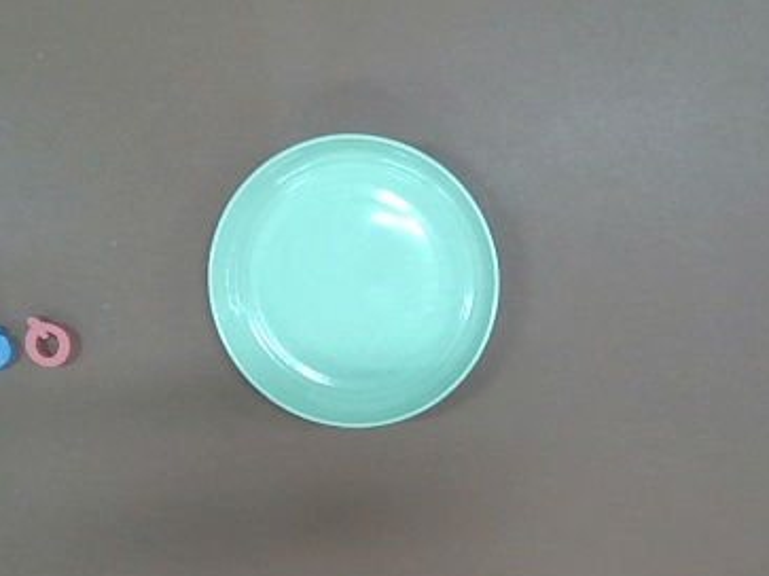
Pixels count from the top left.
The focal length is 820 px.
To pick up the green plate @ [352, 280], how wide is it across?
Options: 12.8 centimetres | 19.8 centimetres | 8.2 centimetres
19.8 centimetres
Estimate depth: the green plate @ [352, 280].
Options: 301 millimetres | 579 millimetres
579 millimetres
